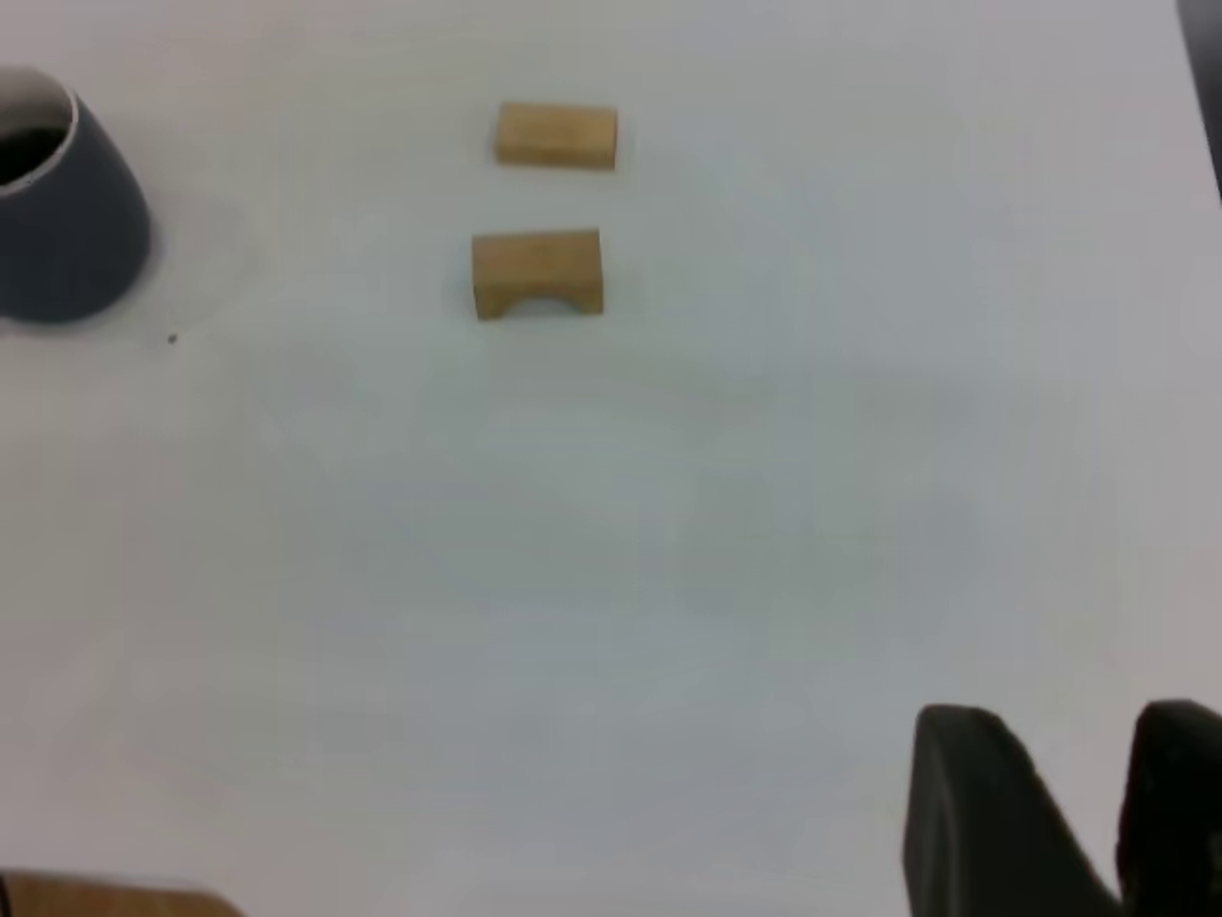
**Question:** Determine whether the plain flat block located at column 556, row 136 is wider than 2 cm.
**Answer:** yes

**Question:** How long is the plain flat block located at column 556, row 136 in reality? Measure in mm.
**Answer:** Roughly 66 mm.

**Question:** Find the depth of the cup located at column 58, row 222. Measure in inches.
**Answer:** It's roughly 21.4 in from the lens.

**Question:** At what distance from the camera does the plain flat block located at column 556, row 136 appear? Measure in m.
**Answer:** Roughly 0.641 m from the viewpoint.

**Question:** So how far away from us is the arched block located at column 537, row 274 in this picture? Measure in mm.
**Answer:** 572 mm, roughly.

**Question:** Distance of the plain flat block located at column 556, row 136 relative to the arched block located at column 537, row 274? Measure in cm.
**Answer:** I'd say 11.1 cm.

